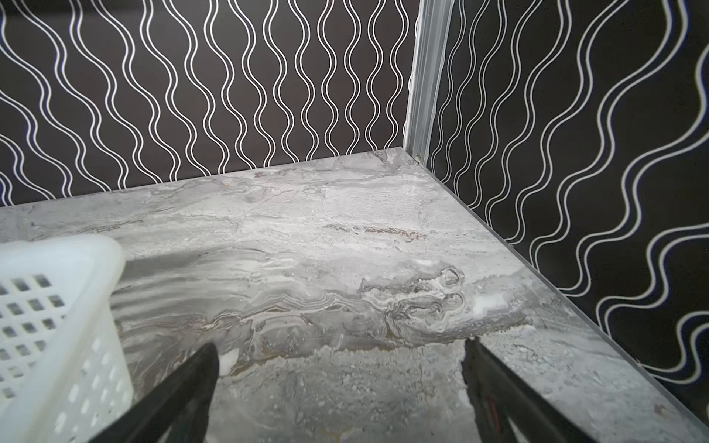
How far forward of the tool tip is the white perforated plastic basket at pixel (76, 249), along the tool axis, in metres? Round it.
About 0.06 m.
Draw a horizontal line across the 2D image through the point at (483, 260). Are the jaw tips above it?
No.
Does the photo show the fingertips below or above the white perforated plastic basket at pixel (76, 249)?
Below.
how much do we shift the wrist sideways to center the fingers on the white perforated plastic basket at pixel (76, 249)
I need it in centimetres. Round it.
Left by 15 cm.
